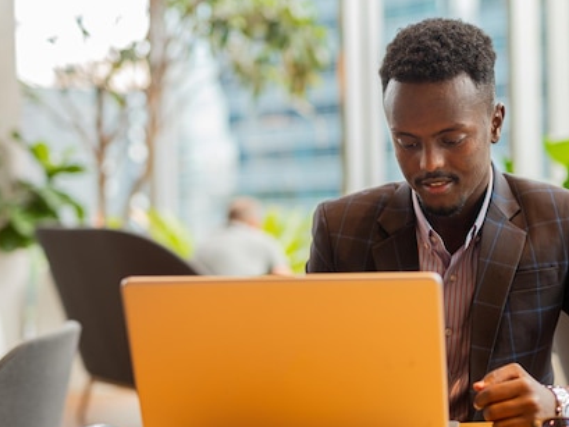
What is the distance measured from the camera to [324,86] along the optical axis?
229 inches

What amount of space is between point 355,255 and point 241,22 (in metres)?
3.96

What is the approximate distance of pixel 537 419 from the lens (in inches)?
51.5

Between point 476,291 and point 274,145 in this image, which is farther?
point 274,145

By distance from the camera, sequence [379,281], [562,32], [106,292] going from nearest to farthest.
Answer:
[379,281]
[106,292]
[562,32]

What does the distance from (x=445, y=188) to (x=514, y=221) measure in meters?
0.20

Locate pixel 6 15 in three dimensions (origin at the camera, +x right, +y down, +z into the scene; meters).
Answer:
(-1.48, -1.05, 5.34)

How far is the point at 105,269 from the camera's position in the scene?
3.85 metres

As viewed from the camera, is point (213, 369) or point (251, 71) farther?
point (251, 71)

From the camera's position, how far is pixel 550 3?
5.09 metres

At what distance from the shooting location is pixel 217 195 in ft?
20.6

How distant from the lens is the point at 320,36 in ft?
18.5

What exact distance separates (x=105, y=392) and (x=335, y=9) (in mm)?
2574

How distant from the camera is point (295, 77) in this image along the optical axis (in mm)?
5720

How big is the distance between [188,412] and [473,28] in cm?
95

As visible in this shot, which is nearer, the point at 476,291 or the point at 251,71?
the point at 476,291

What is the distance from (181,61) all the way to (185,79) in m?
0.22

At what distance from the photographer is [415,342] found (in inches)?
43.5

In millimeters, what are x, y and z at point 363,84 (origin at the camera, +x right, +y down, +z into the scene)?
(456, -744, 5683)

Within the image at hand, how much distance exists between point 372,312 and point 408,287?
0.05 metres

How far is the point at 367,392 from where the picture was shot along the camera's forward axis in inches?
45.3

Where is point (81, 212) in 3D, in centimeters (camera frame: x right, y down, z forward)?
(-108, -1, 531)

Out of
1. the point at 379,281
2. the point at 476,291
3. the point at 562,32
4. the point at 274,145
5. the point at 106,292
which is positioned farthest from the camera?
the point at 274,145
